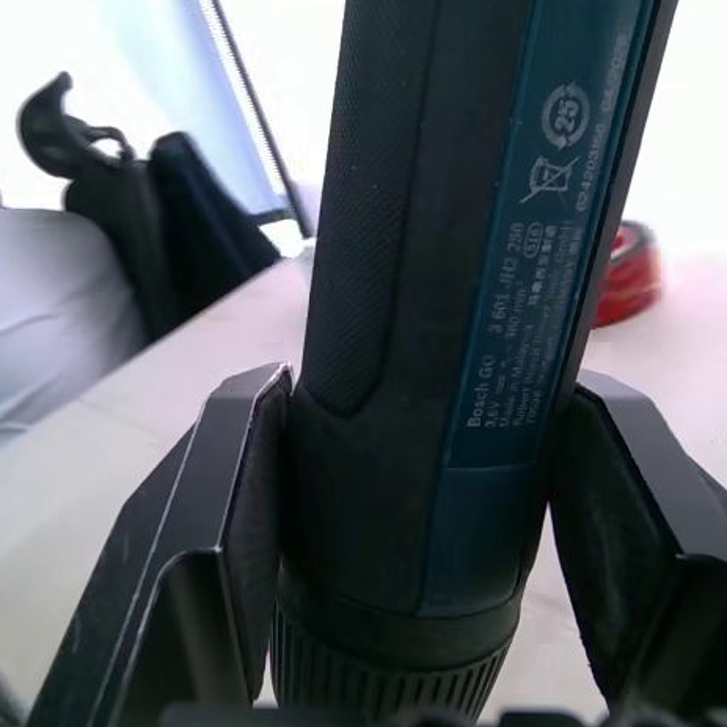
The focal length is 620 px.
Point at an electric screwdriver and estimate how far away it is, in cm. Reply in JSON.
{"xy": [490, 112], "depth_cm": 5.9}
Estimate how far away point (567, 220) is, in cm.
6.4
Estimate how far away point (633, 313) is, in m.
0.43
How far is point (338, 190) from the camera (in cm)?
6.9
